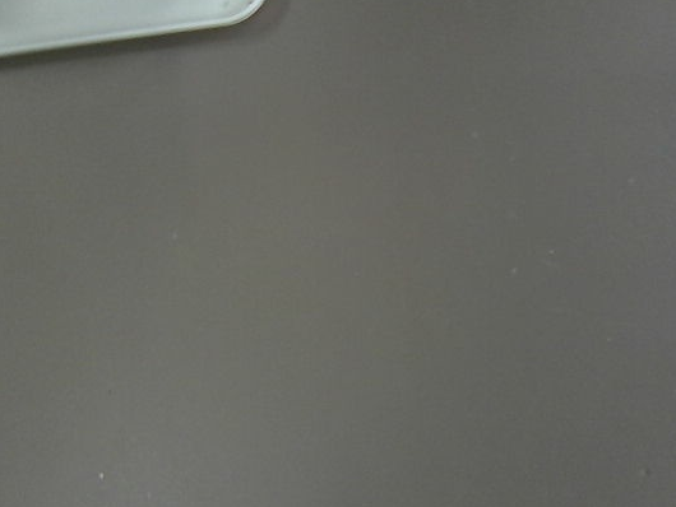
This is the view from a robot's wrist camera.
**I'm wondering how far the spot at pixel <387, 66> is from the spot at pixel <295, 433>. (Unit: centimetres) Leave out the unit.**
24

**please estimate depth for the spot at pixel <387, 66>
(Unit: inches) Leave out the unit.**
15

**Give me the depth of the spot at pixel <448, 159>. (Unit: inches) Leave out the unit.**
14

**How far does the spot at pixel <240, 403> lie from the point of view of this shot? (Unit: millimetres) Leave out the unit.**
397

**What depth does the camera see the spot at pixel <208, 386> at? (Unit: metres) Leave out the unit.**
0.40

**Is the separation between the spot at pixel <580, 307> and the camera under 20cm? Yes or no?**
no

